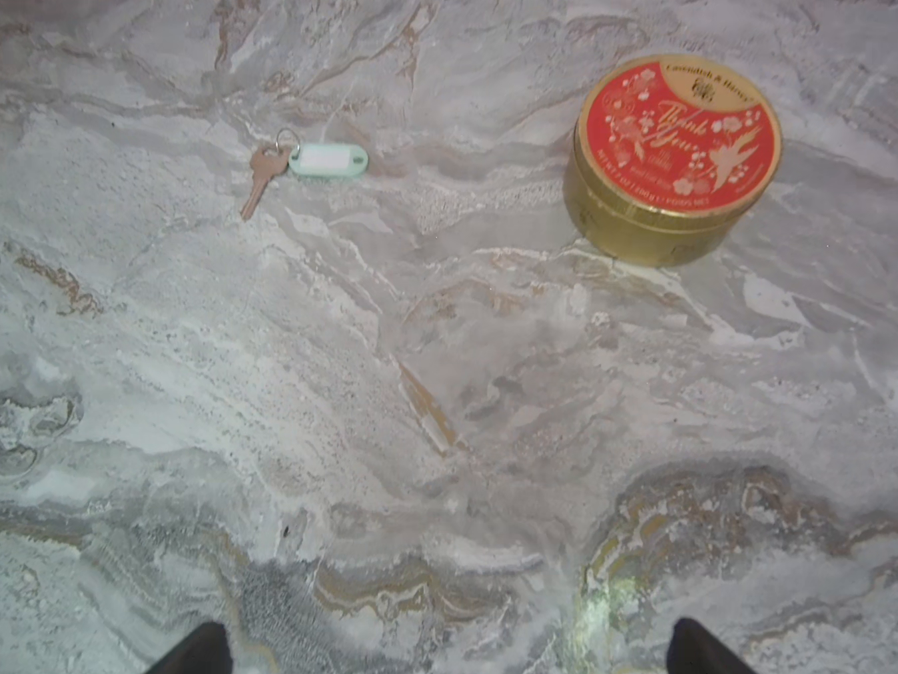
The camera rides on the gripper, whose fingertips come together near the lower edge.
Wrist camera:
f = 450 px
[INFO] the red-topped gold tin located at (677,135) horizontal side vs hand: right
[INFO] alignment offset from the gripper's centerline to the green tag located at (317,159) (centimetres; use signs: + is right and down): -7.4, -8.2
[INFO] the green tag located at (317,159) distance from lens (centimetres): 27.5
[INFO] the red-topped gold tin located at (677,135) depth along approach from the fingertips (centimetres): 19.0
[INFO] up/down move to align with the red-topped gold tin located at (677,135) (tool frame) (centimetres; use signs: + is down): -9.3
